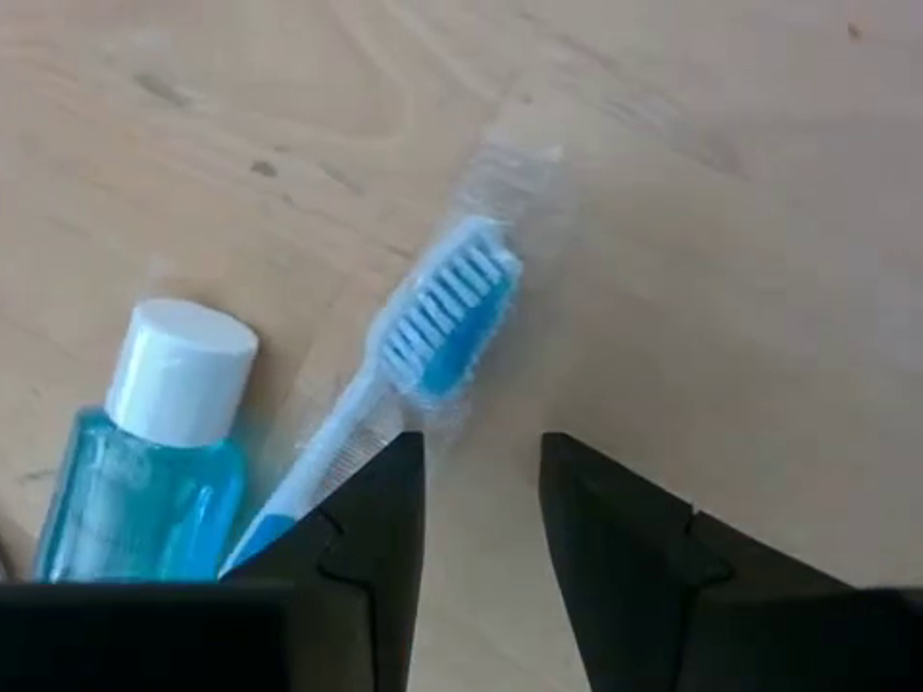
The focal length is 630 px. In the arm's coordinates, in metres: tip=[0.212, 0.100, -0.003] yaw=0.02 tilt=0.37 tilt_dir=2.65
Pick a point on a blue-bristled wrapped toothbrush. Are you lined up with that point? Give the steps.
Blue-bristled wrapped toothbrush: at (406, 366)
Spot straight below the gripper: (486, 445)
Gap right in the picture ~ -0.013 m
Gap up in the picture ~ 0.016 m
Picture right, in the arm's axes = (cos(yaw), sin(yaw)) = (cos(0.02), sin(0.02)) = (1.000, 0.020)
Picture up, in the arm's axes = (-sin(yaw), cos(yaw)) = (-0.020, 1.000)
Move = gap right * picture right + gap up * picture up = -0.013 * (1.000, 0.020) + 0.016 * (-0.020, 1.000) = (-0.013, 0.016) m
Target = tip + move = (0.212, 0.100) + (-0.013, 0.016) = (0.199, 0.116) m
Length of the move = sqrt((-0.013)**2 + 0.016**2) = 0.021 m
Lined up (within 0.02 m)? 0.021 >= 0.02, so no
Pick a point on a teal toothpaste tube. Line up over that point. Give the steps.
Teal toothpaste tube: at (170, 471)
Spot straight below the gripper: (486, 445)
Gap right in the picture ~ -0.056 m
Gap up in the picture ~ -0.005 m
Picture right, in the arm's axes = (cos(yaw), sin(yaw)) = (cos(0.02), sin(0.02)) = (1.000, 0.020)
Picture up, in the arm's axes = (-sin(yaw), cos(yaw)) = (-0.020, 1.000)
Move = gap right * picture right + gap up * picture up = -0.056 * (1.000, 0.020) + (-0.005) * (-0.020, 1.000) = (-0.056, -0.006) m
Target = tip + move = (0.212, 0.100) + (-0.056, -0.006) = (0.156, 0.094) m
Length of the move = sqrt((-0.056)**2 + (-0.006)**2) = 0.056 m
Lined up to begin with (within 0.02 m)? 0.056 >= 0.02, so no
